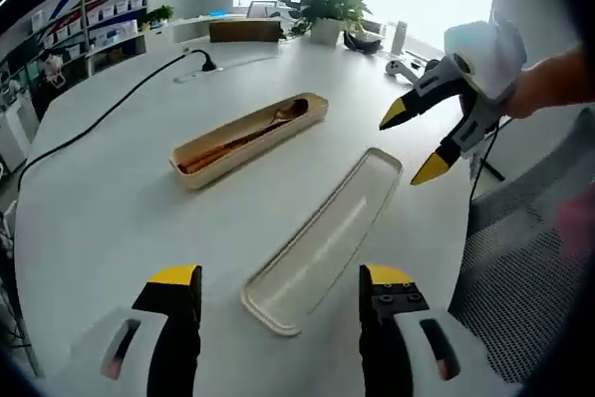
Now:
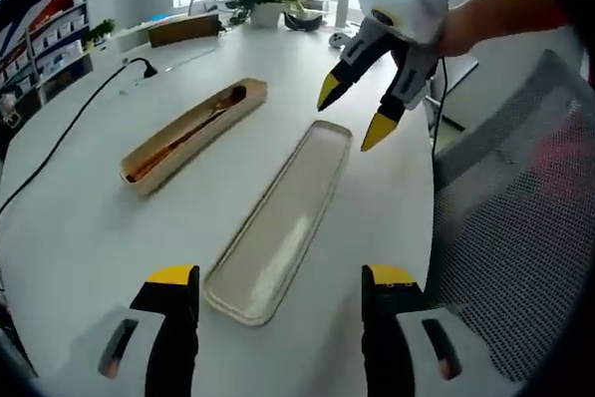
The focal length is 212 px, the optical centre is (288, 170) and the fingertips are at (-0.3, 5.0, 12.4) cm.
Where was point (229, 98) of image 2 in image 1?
[290, 109]
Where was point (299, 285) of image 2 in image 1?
[334, 303]
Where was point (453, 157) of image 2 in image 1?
[489, 204]
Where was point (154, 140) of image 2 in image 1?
[211, 136]
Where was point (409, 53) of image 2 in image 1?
[476, 104]
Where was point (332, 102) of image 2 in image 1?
[393, 125]
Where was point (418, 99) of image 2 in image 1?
[474, 150]
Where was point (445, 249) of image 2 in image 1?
[466, 291]
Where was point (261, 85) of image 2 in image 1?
[323, 102]
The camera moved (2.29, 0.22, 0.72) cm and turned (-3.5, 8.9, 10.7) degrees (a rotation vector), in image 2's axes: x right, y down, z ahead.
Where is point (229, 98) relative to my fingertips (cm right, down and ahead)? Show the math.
In image 1: (290, 109)
Lens distortion: too large to triangulate
Estimated depth ~ 28.2 cm
Right of the camera ~ -8.5 cm
Down from the camera ~ -10.3 cm
From the fingertips = (right, down, depth) - fingertips = (-8.5, -10.3, 28.2) - (-0.3, 5.0, 12.4) = (-8.2, -15.3, 15.8) cm
Is that point where the fingertips would close? no
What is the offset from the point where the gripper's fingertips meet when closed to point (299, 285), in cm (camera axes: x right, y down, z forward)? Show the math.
In image 1: (334, 303)
Lens distortion: too large to triangulate
Estimated depth ~ 14.0 cm
Right of the camera ~ 0.8 cm
Down from the camera ~ 8.5 cm
From the fingertips = (right, down, depth) - fingertips = (0.8, 8.5, 14.0) - (-0.3, 5.0, 12.4) = (1.1, 3.5, 1.6) cm
Is that point where the fingertips would close? no
